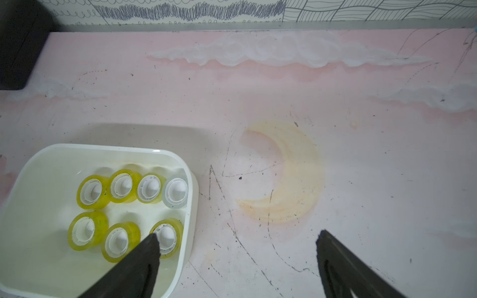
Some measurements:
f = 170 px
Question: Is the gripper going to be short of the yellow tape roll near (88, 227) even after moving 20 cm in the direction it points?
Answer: no

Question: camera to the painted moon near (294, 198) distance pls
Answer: Close to 24.8 cm.

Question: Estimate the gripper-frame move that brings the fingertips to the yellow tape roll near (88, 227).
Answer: You'd move 23.6 cm left, 13.8 cm down and 11.9 cm forward.

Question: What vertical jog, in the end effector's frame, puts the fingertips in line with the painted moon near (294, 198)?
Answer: The gripper's vertical error to the painted moon near (294, 198), expressed in its own frame, is 8.8 cm down.

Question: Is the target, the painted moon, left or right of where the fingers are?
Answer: Easy: right.

